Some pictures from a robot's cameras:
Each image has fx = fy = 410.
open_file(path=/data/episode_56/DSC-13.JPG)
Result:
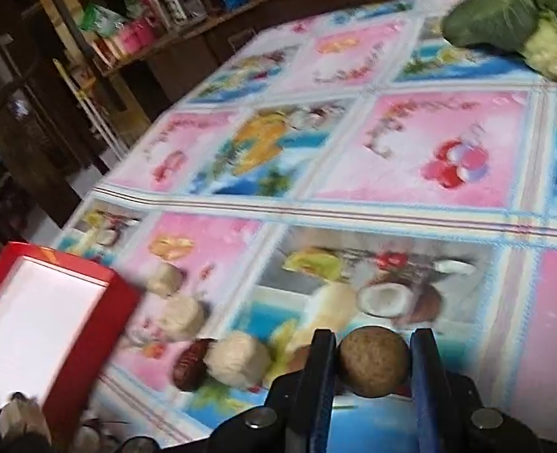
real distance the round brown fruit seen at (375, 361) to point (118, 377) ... 191 millimeters
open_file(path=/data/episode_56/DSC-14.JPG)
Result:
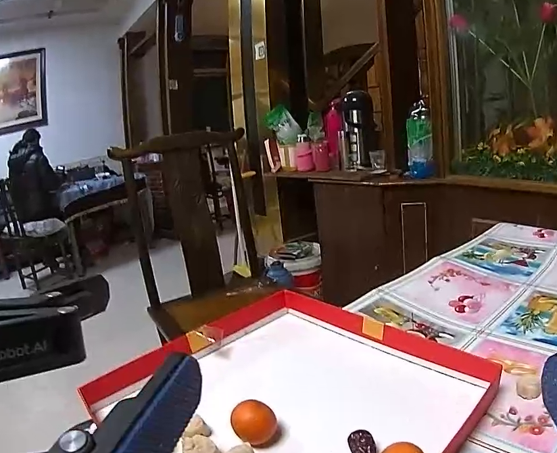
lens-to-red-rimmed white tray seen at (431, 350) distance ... 326 millimeters
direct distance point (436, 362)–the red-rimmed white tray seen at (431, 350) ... 12 millimeters
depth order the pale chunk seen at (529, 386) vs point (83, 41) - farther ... point (83, 41)
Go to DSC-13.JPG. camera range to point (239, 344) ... 178 millimeters
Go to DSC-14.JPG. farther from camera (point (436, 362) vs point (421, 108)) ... point (421, 108)
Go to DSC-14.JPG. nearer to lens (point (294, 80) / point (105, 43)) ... point (294, 80)
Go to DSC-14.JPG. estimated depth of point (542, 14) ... 1054 millimeters
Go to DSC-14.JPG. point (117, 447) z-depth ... 72 millimeters
